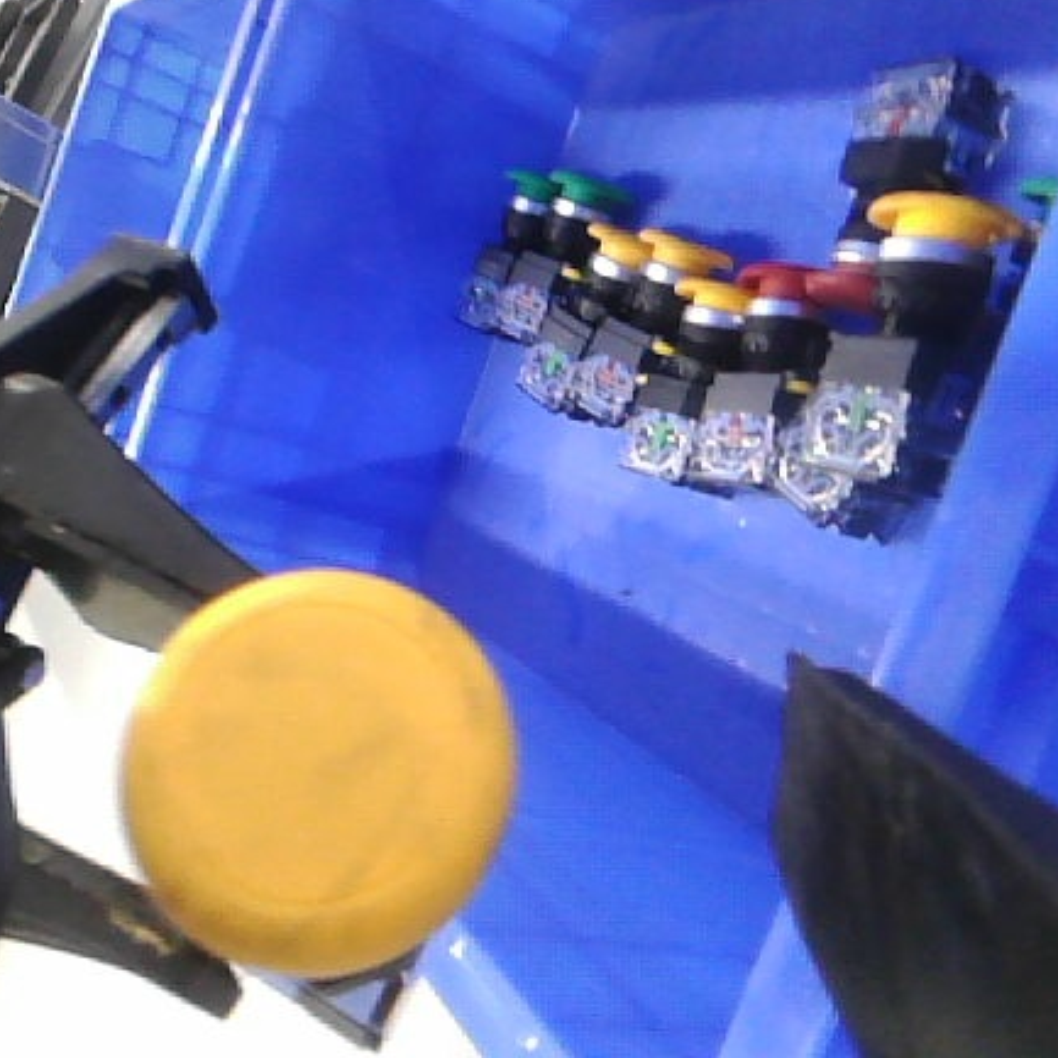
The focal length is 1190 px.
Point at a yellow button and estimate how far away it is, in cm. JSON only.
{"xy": [318, 783], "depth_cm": 11.1}
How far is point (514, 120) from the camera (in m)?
0.558
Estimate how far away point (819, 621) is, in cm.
35.1
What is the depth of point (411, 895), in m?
0.107
